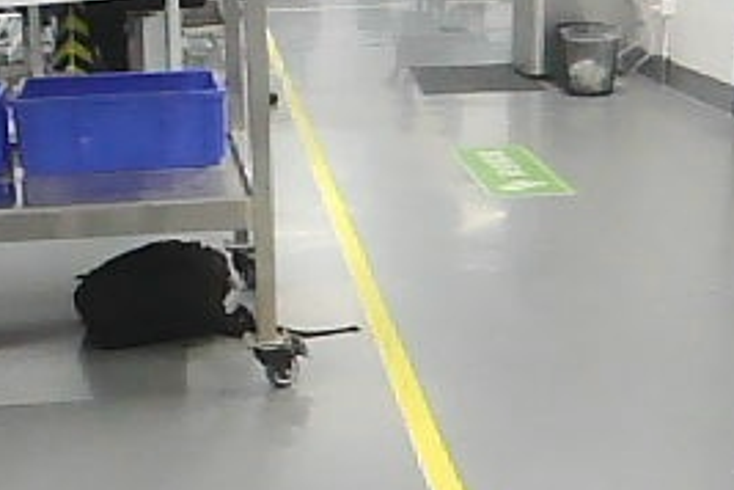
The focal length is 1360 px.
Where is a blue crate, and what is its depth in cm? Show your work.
Position in the image: (86, 122)
Edge pixels: (18, 127), (227, 117)
Size in the image = √((227 - 18)² + (127 - 117)²) = 209 px
Real size ≈ 42.1 cm
Depth = focal length × real size / size in the image = 1360 × 42.1 / 209 = 274.0 cm
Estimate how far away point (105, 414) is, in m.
2.469
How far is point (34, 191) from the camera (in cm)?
262.0
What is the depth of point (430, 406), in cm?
247.6
